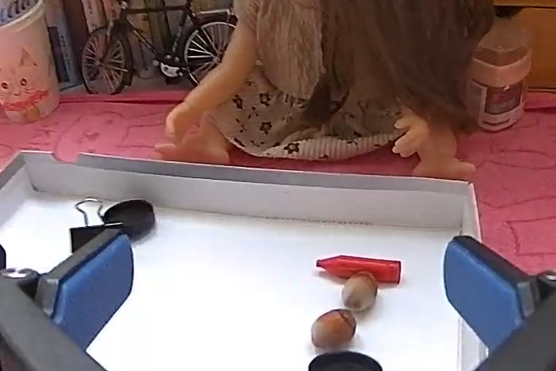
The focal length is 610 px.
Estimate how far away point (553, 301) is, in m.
0.080
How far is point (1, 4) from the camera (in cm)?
44.3
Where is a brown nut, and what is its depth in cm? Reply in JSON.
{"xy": [334, 327], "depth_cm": 27.1}
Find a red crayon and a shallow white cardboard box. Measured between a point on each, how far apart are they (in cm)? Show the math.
Red crayon: pixel (384, 272), depth ≈ 30.8 cm
Shallow white cardboard box: pixel (231, 290), depth ≈ 31.5 cm
Offset across the image ≈ 8.3 cm
Depth offset = 31.5 - 30.8 = 0.7 cm
Straight-line distance = √(offset across the image² + depth offset²) = √(8.3² + 0.7²) = 8.3 cm
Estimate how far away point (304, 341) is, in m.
0.280
